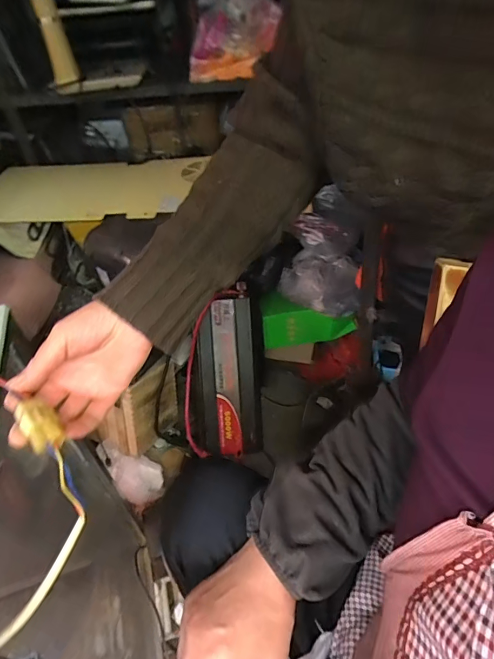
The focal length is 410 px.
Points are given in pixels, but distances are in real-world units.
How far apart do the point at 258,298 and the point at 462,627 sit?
1.110 meters

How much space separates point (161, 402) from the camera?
115.6 cm

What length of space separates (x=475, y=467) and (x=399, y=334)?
0.939 metres

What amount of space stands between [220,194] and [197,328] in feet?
2.475

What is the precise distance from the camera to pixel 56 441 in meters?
0.311

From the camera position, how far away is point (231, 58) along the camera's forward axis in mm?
1186

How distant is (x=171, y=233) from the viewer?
365 millimetres

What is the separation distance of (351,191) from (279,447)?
109.5cm

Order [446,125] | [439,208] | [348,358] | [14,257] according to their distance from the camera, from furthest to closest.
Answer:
[348,358] → [14,257] → [439,208] → [446,125]

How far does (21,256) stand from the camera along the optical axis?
111.0 centimetres

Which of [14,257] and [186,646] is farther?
[14,257]

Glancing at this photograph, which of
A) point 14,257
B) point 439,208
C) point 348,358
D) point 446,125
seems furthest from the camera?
point 348,358

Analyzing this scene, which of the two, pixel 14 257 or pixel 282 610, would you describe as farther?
pixel 14 257

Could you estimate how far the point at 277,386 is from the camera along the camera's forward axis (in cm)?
140.4

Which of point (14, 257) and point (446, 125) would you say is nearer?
point (446, 125)

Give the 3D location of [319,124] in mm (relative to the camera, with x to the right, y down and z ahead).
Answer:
(62, -176, 346)

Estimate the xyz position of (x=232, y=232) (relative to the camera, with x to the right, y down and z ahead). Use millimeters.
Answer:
(-13, -90, 377)

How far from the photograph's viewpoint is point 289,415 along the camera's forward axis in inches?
53.39

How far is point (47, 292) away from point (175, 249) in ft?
2.988

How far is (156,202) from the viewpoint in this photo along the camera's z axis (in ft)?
3.882

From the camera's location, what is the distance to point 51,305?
1.134 m

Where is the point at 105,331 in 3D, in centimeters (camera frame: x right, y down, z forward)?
(-12.0, 0.1, 34.4)

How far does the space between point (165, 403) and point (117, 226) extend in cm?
50.1
